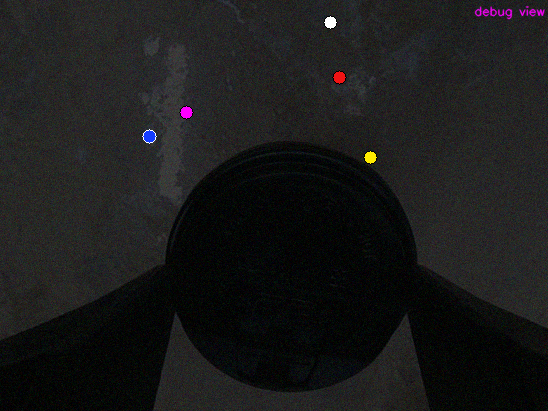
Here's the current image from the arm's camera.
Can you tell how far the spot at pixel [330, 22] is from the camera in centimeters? 22.1 centimetres
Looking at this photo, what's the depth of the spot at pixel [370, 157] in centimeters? 23.6 centimetres
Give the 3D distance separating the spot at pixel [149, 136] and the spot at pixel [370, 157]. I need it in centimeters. 12.0 centimetres
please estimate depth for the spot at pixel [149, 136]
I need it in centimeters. 24.1 centimetres
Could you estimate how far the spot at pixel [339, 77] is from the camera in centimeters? 22.7 centimetres
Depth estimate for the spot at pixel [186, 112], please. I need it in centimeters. 23.6 centimetres
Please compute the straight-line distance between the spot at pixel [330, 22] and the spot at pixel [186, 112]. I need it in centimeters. 8.8 centimetres
